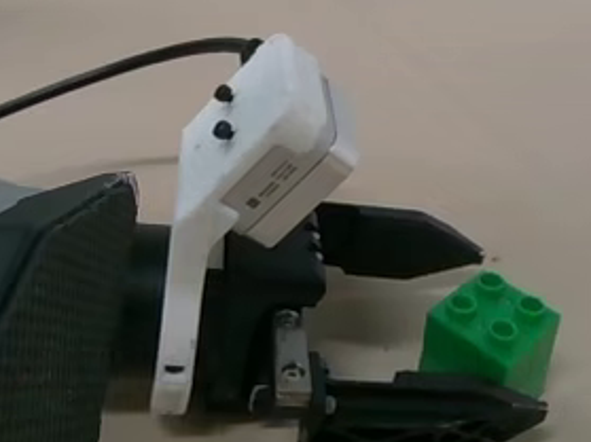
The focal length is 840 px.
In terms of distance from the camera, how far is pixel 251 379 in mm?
254

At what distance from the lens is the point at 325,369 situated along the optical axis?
0.236 metres

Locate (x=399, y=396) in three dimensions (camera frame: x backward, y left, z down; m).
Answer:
(-0.237, -0.029, 0.048)

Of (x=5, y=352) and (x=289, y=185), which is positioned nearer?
(x=5, y=352)

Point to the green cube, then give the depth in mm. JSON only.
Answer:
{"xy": [488, 333], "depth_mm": 248}

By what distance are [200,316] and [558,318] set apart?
108mm

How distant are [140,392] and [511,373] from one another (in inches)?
4.57

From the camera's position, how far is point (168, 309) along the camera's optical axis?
0.225 metres

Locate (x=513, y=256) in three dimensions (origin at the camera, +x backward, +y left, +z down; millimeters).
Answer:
(-338, -88, 14)

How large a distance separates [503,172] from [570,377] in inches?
4.85

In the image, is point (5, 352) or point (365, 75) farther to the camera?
point (365, 75)

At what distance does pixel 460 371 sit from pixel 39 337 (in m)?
0.196

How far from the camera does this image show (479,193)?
37.2 centimetres

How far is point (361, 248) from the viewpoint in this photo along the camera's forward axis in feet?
0.978

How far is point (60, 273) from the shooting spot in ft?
0.260

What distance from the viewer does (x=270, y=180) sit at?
21.1 centimetres

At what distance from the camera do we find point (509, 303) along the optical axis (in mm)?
259
